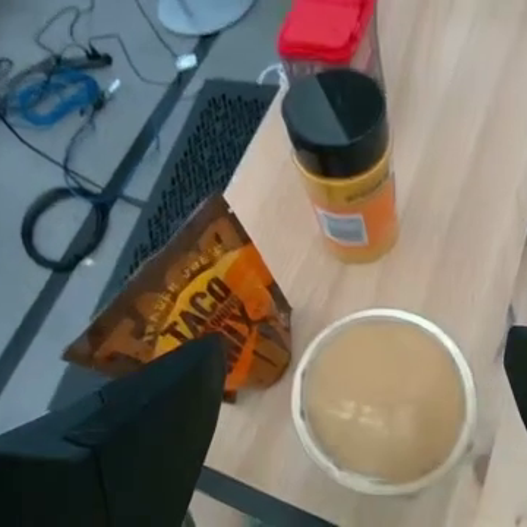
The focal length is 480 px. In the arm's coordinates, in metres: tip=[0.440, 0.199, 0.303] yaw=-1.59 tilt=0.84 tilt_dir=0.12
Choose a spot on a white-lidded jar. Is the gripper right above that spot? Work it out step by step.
White-lidded jar: pixel (381, 395)
Going straight down, the gripper lands at: (385, 395)
Error right in the picture ≈ -0.001 m
Error up in the picture ≈ 0.000 m
Picture right, in the arm's axes = (cos(yaw), sin(yaw)) = (cos(-1.59), sin(-1.59)) = (-0.019, -1.000)
Picture up, in the arm's axes = (-sin(yaw), cos(yaw)) = (1.000, -0.019)
Move = error right × picture right + error up × picture up = -0.001 × (-0.019, -1.000) + 0.000 × (1.000, -0.019) = (0.000, 0.001) m
Target = tip + move = (0.440, 0.199) + (0.000, 0.001) = (0.440, 0.200) m
Length of the move = √(0.000² + 0.001²) = 0.001 m
Lined up (within 0.02 m)? 0.001 < 0.02, so yes
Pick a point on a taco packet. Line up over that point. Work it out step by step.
Taco packet: pixel (188, 306)
Going straight down, the gripper lands at: (385, 395)
Error right in the picture ≈ -0.083 m
Error up in the picture ≈ 0.045 m
Picture right, in the arm's axes = (cos(yaw), sin(yaw)) = (cos(-1.59), sin(-1.59)) = (-0.019, -1.000)
Picture up, in the arm's axes = (-sin(yaw), cos(yaw)) = (1.000, -0.019)
Move = error right × picture right + error up × picture up = -0.083 × (-0.019, -1.000) + 0.045 × (1.000, -0.019) = (0.047, 0.082) m
Target = tip + move = (0.440, 0.199) + (0.047, 0.082) = (0.487, 0.281) m
Length of the move = √(0.047² + 0.082²) = 0.095 m
Lined up before the move (within 0.02 m)? 0.095 ≥ 0.02, so no
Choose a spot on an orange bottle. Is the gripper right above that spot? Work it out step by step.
Orange bottle: pixel (341, 167)
Going straight down, the gripper lands at: (385, 395)
Error right in the picture ≈ -0.014 m
Error up in the picture ≈ 0.099 m
Picture right, in the arm's axes = (cos(yaw), sin(yaw)) = (cos(-1.59), sin(-1.59)) = (-0.019, -1.000)
Picture up, in the arm's axes = (-sin(yaw), cos(yaw)) = (1.000, -0.019)
Move = error right × picture right + error up × picture up = -0.014 × (-0.019, -1.000) + 0.099 × (1.000, -0.019) = (0.099, 0.012) m
Target = tip + move = (0.440, 0.199) + (0.099, 0.012) = (0.539, 0.211) m
Length of the move = √(0.099² + 0.012²) = 0.100 m
Lined up (within 0.02 m)? 0.100 ≥ 0.02, so no
